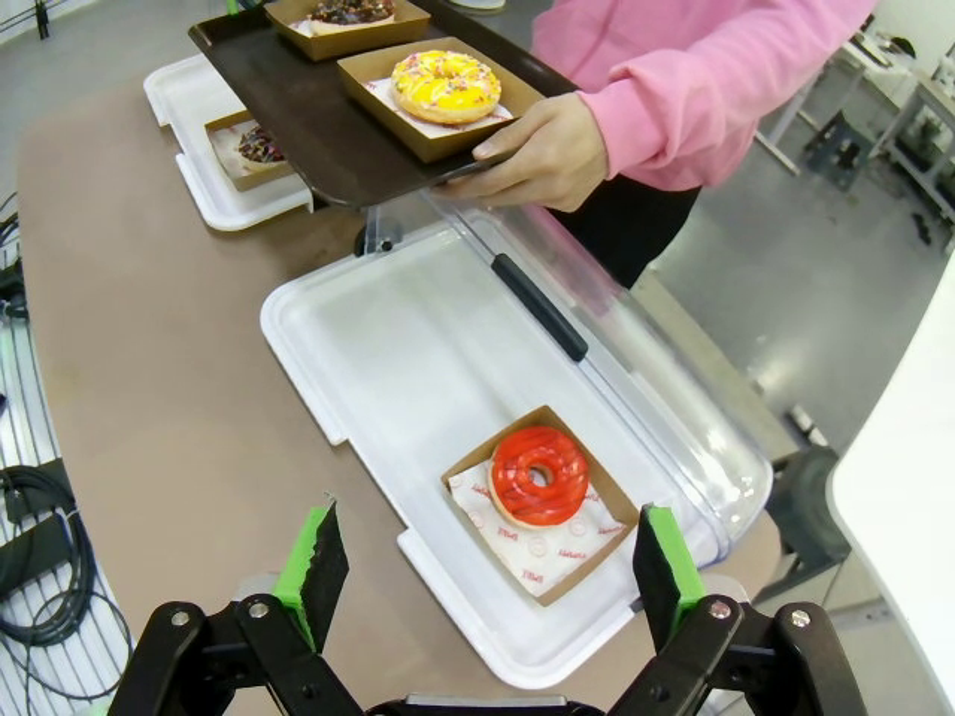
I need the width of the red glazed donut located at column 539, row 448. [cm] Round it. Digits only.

9

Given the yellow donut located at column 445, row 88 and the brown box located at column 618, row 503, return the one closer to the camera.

yellow donut

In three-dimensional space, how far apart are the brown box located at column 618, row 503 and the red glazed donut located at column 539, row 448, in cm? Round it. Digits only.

9

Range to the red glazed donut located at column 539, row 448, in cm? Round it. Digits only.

48

